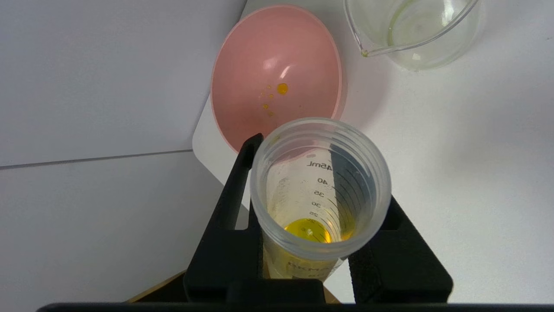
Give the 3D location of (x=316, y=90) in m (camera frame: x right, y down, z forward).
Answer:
(0.046, -0.070, 0.309)

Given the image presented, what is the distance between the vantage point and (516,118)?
23.2 cm

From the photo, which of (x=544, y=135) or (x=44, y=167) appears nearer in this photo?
(x=544, y=135)

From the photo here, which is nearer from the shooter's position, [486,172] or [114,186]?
[486,172]

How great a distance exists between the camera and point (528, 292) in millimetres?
235

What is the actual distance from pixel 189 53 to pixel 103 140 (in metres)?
0.15

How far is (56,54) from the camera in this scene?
0.24 metres

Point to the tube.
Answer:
[318,242]

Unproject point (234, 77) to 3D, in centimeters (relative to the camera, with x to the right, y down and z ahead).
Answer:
(-4.6, -8.7, 31.9)

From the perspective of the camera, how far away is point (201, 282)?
6.4 centimetres

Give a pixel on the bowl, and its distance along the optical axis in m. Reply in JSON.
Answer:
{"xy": [259, 52], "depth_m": 0.313}

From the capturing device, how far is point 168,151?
1.393 ft

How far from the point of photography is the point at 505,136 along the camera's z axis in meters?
0.24

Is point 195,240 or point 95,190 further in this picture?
point 195,240

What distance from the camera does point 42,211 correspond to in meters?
0.33

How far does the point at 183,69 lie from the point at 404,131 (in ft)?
0.89

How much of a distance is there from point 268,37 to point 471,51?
0.19 m

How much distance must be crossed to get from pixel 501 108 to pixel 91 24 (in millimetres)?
370

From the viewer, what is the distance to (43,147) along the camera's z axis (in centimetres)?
28.3
